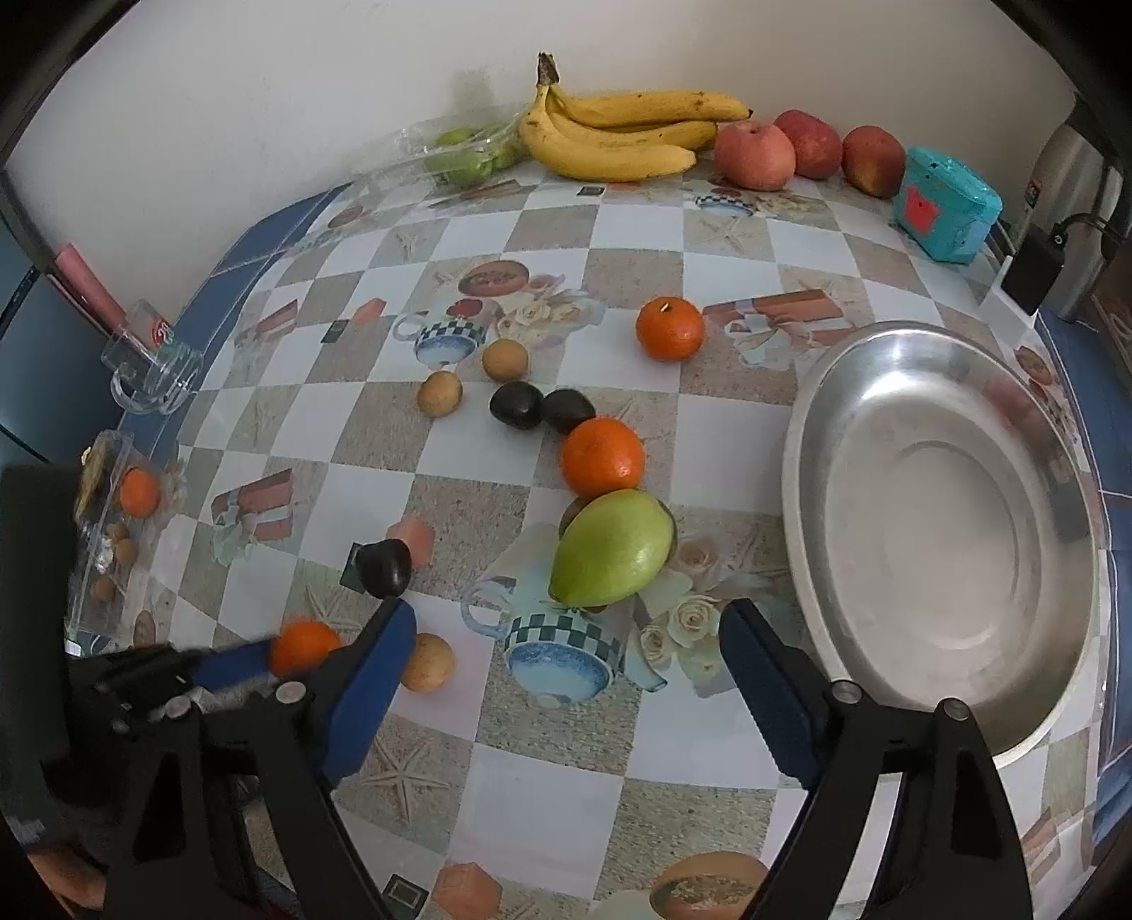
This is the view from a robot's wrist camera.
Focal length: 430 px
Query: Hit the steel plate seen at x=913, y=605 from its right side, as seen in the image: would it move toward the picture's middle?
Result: Yes
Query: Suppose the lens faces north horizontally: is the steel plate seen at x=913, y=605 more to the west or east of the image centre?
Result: East
